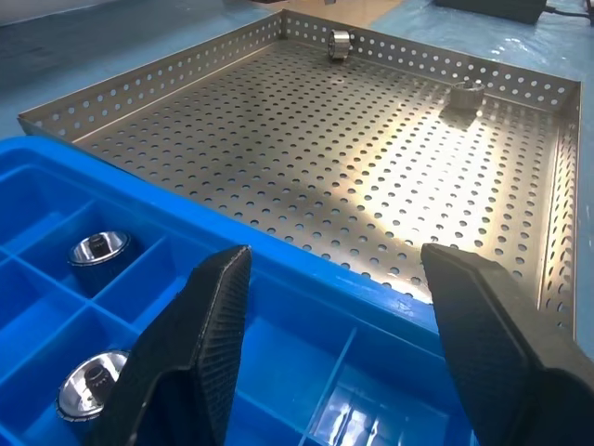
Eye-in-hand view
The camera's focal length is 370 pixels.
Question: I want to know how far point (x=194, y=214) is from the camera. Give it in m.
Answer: about 0.190 metres

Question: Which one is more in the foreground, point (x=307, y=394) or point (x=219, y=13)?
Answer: point (x=307, y=394)

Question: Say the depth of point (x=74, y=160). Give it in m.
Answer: about 0.218 metres

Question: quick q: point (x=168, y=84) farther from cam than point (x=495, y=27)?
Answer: no

